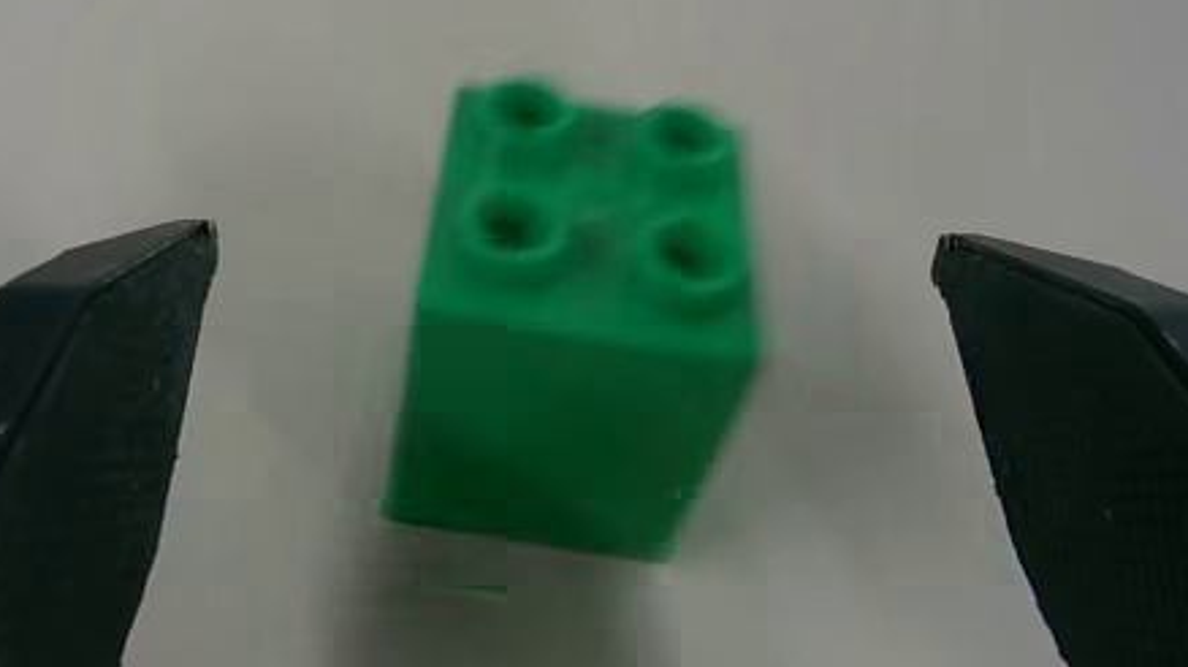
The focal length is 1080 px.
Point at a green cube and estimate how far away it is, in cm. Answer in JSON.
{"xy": [581, 342], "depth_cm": 10.1}
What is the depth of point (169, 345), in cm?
8.9
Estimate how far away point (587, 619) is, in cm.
11.6
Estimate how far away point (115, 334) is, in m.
0.077
